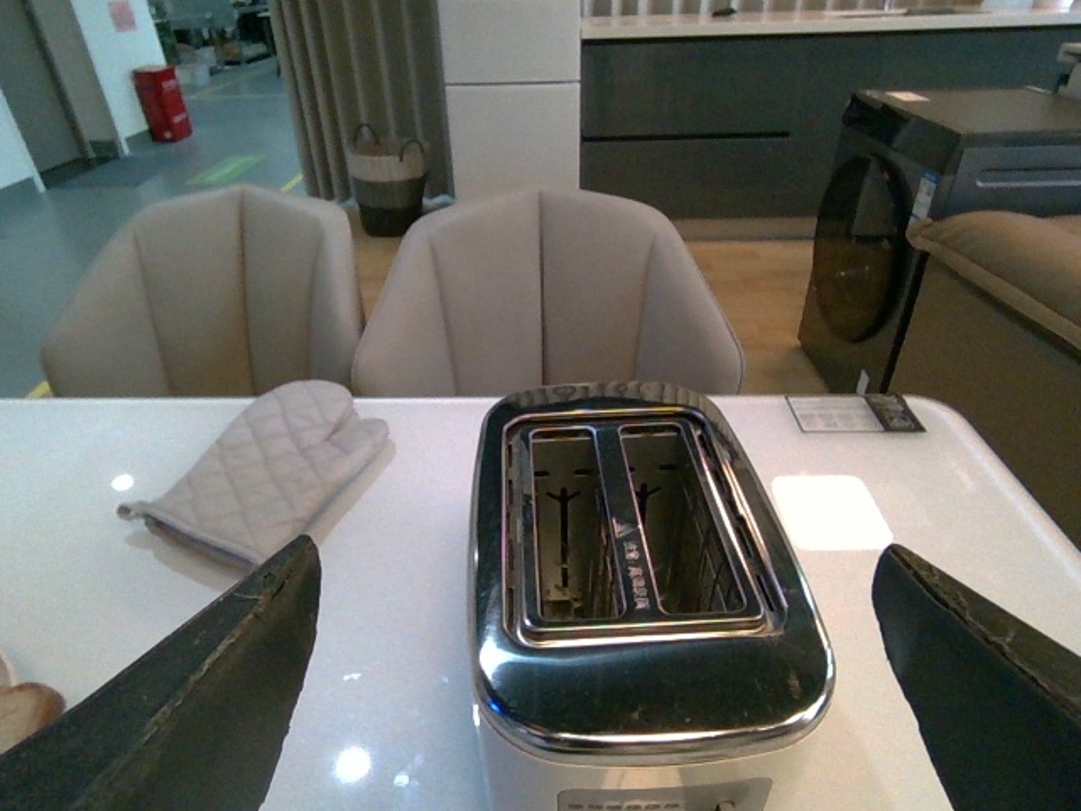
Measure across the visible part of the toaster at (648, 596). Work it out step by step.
Actual size ≈ 14.9 cm
Opposite edges: (470, 596), (811, 596)
Size in pixels = 811 − 470 = 341 px
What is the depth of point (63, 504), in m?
0.636
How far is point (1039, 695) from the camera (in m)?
0.071
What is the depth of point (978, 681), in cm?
7.9
